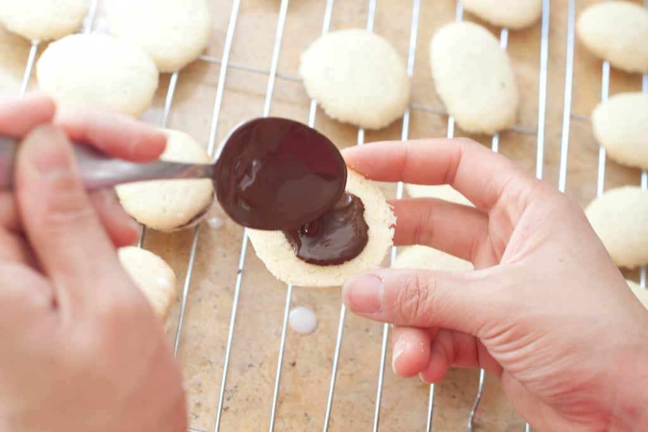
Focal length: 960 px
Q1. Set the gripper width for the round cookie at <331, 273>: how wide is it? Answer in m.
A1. 0.044 metres.

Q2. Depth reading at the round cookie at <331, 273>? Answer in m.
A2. 0.306 metres.

